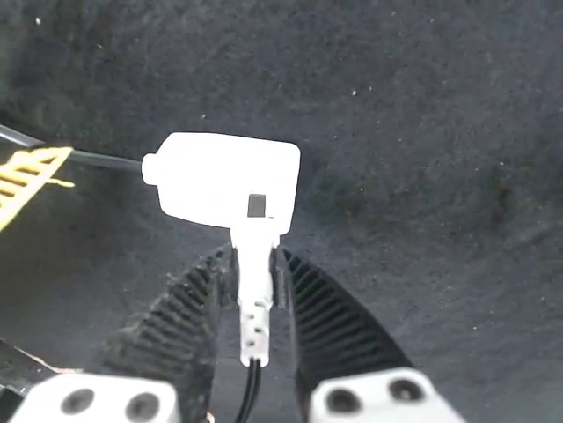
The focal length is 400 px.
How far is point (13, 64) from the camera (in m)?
0.137
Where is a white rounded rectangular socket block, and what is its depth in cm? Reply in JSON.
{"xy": [206, 175], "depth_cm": 13.7}
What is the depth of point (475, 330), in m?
0.187
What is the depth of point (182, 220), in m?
0.168
